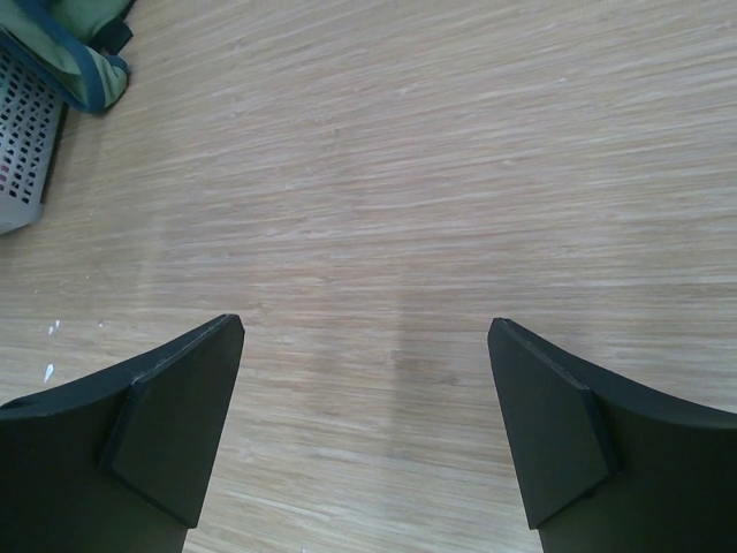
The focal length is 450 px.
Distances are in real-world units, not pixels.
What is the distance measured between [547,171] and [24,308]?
491mm

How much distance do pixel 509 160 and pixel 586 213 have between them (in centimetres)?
5.4

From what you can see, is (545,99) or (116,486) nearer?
(116,486)

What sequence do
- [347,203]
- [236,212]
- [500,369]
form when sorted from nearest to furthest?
[500,369]
[347,203]
[236,212]

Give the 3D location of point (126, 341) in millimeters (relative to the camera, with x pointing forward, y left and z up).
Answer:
(359, 196, -52)

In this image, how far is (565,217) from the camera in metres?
0.232

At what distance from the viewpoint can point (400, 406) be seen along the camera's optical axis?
0.242m

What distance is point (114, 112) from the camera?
1.576 ft

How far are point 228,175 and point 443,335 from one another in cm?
22.6

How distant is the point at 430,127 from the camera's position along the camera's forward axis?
0.947 ft

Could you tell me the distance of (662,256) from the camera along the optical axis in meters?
0.207

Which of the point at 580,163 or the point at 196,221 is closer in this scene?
the point at 580,163

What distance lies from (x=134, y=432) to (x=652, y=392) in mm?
101

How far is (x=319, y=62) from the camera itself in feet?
1.167

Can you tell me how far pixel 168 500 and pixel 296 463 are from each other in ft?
0.557

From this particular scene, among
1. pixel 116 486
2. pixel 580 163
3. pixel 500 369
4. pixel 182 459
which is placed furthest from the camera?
pixel 580 163

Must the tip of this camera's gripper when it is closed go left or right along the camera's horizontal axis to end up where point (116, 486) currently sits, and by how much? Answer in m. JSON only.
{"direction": "left", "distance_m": 0.042}

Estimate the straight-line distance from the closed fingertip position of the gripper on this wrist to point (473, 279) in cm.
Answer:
11.3

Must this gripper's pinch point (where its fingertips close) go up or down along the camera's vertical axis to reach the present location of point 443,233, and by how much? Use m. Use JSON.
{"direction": "up", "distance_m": 0.043}

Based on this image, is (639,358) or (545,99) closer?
(639,358)

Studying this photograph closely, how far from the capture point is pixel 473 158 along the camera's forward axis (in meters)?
0.267

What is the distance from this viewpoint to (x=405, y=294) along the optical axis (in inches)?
10.26

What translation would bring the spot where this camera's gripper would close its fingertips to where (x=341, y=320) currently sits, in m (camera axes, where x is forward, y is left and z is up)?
(0.125, 0.015, -0.009)

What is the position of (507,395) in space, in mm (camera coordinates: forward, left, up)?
(133, -41, -35)

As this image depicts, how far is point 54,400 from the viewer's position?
0.257 feet

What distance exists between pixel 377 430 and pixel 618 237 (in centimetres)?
15.7

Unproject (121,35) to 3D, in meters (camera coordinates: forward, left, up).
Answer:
(0.518, 0.289, 0.280)
